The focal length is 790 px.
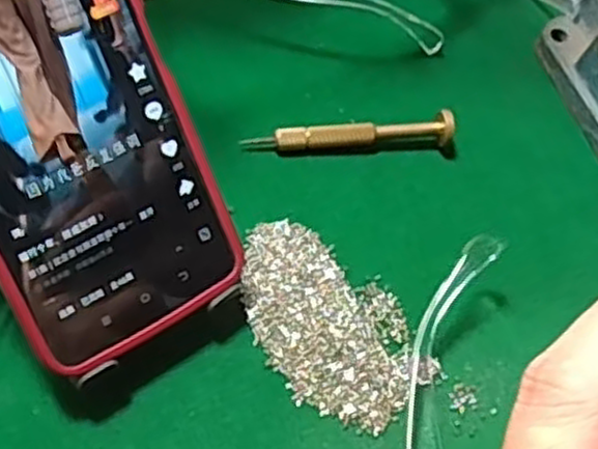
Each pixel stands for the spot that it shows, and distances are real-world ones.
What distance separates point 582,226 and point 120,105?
0.195 metres

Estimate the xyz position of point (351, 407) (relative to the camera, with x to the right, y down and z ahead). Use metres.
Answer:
(0.018, 0.065, 0.280)

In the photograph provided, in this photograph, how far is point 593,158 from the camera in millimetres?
357

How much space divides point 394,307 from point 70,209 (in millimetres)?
129

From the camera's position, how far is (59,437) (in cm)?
25.7

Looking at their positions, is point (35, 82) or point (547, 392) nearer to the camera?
point (547, 392)

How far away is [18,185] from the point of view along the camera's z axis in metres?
0.237

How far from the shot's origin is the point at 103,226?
0.254 meters

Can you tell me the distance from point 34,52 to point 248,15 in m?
0.153

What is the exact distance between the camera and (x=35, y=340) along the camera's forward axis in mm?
242

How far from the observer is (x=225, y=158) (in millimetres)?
327

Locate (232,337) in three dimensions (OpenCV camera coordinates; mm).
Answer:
(-25, 42, 288)

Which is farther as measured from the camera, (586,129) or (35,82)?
(586,129)

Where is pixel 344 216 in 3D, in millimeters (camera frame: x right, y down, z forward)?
(18, -3, 324)

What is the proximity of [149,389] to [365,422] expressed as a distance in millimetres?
77

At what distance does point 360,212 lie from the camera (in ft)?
1.071

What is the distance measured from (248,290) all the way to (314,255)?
30 mm

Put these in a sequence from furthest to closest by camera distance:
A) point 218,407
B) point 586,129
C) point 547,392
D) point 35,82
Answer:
1. point 586,129
2. point 218,407
3. point 35,82
4. point 547,392

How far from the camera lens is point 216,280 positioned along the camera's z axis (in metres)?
0.276

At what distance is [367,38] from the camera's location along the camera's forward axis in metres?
0.377

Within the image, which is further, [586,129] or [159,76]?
[586,129]

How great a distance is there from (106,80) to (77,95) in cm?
1.1

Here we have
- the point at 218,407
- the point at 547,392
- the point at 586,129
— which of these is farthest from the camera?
the point at 586,129
